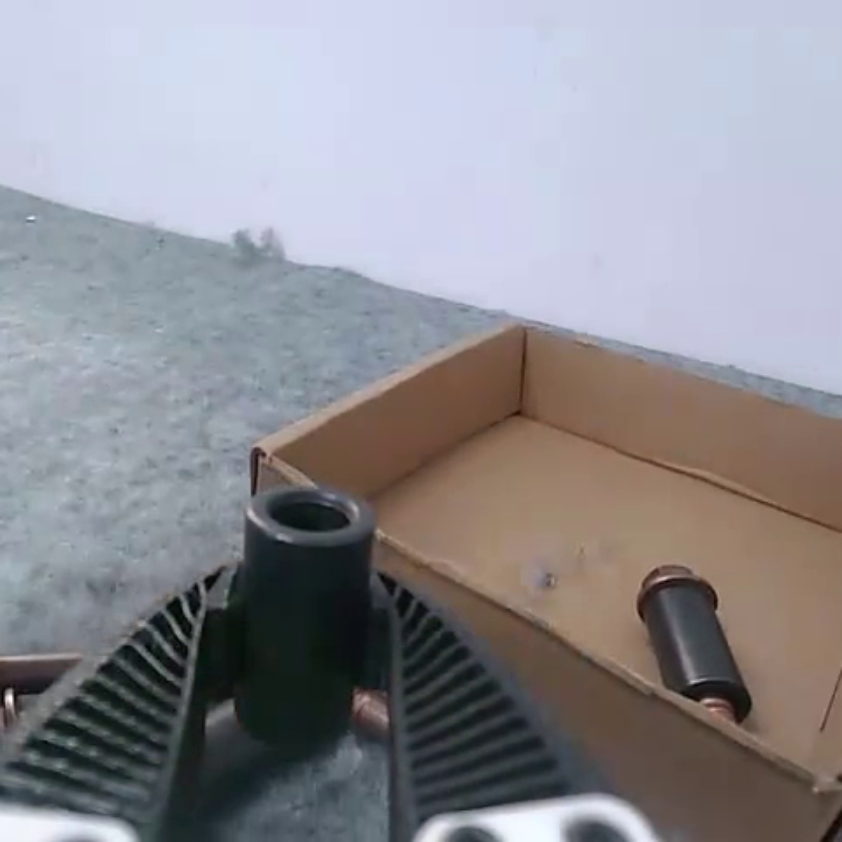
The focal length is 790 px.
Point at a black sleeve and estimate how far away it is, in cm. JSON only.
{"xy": [304, 579], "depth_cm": 10.4}
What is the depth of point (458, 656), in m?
0.098
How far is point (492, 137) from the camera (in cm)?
46.1
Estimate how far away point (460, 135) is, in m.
0.470
